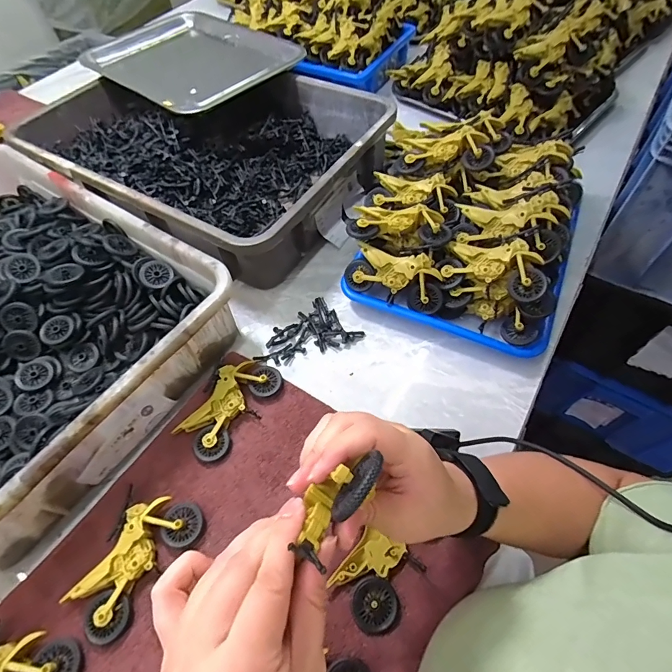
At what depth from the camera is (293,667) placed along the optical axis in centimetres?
17.4

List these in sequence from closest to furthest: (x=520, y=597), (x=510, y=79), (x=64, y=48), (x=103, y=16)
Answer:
1. (x=520, y=597)
2. (x=510, y=79)
3. (x=64, y=48)
4. (x=103, y=16)

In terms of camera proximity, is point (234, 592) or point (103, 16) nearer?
point (234, 592)

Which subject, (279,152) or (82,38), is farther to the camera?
(82,38)

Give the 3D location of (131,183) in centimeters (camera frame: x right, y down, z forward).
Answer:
(-30.6, -22.7, 58.5)

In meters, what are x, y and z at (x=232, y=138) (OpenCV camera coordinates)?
(-0.167, -0.318, 0.631)

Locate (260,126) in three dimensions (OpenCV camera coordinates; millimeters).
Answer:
(-121, -337, 632)

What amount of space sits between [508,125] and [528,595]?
25.54 inches

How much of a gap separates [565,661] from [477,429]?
0.204m

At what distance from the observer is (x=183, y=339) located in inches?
15.13

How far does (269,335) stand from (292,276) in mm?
101

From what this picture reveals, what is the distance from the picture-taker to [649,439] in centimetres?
84.0

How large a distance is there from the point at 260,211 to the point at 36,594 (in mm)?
502

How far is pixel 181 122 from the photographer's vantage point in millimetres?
611

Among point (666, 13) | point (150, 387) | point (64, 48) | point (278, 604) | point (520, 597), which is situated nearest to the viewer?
point (278, 604)

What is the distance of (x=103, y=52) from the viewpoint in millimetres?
710

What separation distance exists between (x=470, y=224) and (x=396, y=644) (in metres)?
0.419

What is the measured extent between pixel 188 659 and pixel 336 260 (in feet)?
1.526

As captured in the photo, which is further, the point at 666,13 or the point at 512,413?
the point at 666,13

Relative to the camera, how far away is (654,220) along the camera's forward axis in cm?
51.9

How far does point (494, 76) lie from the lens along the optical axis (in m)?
0.654

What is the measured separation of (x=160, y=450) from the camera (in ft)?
1.345

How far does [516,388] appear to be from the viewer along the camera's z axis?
0.434m
